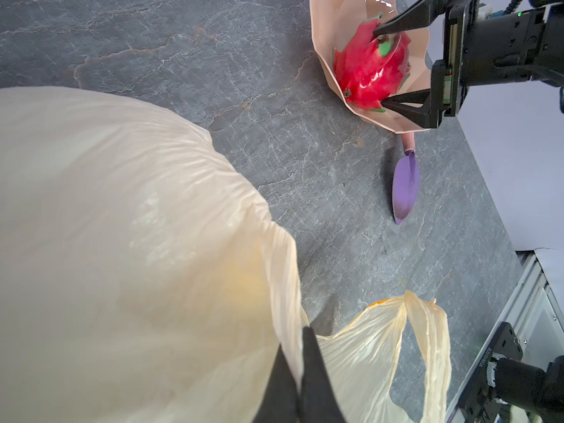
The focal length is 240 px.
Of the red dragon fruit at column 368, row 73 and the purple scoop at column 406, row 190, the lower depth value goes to the red dragon fruit.
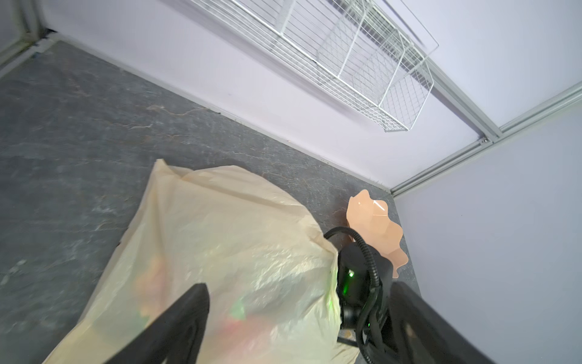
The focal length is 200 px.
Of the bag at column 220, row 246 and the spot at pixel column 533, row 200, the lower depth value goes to the bag at column 220, row 246.
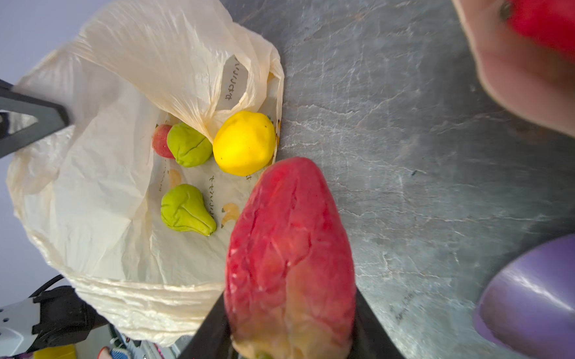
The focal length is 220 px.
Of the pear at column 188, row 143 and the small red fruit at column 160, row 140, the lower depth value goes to the pear.
